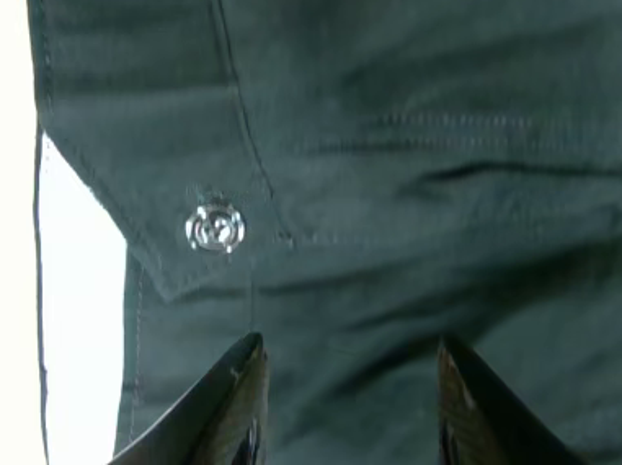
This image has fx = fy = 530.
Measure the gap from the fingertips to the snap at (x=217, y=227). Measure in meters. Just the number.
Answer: 0.079
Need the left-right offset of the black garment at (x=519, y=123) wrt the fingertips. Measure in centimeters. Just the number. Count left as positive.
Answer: -5.7
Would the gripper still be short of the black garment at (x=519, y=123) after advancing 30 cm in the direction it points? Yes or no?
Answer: no
